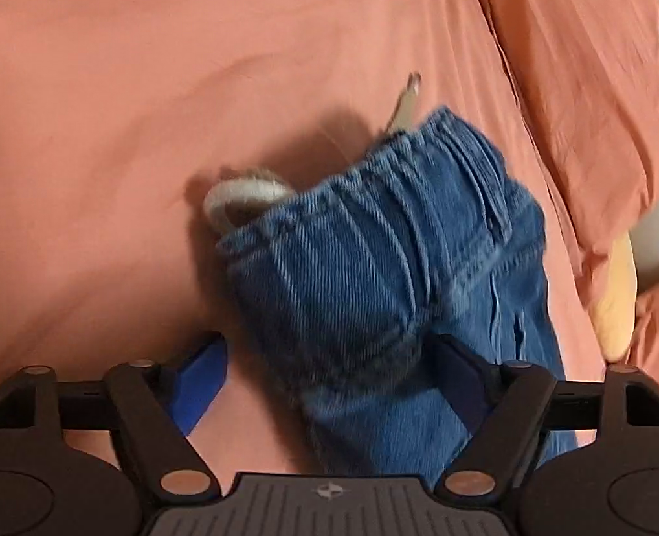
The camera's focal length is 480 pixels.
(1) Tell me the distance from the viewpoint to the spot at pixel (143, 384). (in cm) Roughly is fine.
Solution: It's roughly 9 cm from the lens.
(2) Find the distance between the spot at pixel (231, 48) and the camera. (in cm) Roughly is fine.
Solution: Roughly 17 cm from the viewpoint.
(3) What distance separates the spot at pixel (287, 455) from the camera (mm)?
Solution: It's roughly 162 mm from the lens.
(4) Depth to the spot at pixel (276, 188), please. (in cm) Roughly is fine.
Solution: It's 17 cm away.
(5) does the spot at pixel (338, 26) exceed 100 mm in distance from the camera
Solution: yes
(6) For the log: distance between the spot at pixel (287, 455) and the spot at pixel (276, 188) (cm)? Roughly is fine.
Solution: About 10 cm, straight-line.
